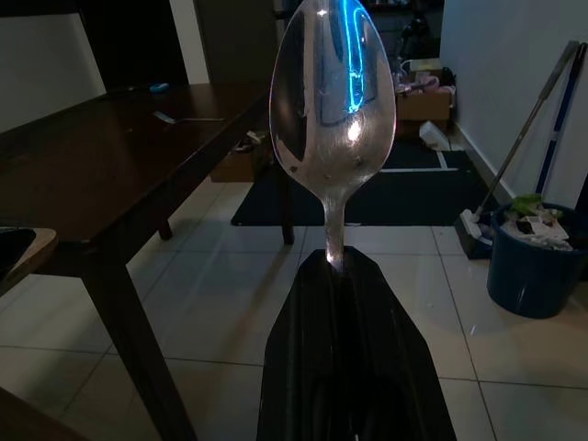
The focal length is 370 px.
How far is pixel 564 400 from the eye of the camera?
969mm

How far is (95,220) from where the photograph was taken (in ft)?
1.752

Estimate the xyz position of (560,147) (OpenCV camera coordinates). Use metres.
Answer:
(0.933, -0.240, 1.296)

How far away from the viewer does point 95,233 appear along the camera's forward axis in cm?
50.2

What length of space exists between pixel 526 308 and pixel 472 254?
0.331 meters

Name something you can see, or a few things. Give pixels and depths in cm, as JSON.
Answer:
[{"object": "spoon", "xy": [333, 86], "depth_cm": 11.1}]

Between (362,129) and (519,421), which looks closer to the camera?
(362,129)

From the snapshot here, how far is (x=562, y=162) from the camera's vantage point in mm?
1285

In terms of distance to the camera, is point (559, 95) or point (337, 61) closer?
point (337, 61)

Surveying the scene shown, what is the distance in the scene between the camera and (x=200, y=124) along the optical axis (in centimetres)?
93.7

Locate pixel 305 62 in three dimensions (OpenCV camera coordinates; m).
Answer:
(0.003, -0.047, 0.113)

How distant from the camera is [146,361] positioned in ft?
2.087

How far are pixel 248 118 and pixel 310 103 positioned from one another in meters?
0.964

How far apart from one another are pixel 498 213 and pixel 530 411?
1.942 feet

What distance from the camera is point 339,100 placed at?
11.1cm

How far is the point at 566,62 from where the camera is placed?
1.228 meters

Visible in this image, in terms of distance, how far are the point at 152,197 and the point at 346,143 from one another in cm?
56.6

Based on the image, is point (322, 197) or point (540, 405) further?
point (540, 405)
